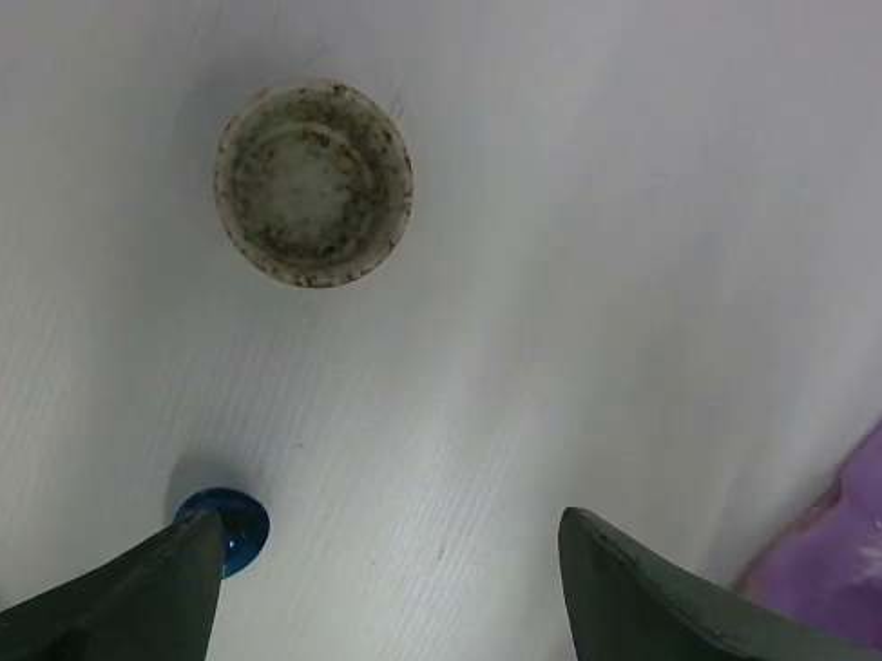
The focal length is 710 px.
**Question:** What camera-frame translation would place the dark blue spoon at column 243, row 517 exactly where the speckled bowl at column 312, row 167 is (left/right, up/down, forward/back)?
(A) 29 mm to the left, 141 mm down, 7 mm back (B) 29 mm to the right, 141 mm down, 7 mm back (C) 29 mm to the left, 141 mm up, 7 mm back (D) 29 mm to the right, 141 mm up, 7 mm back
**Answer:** D

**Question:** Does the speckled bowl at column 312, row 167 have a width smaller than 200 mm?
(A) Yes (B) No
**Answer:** A

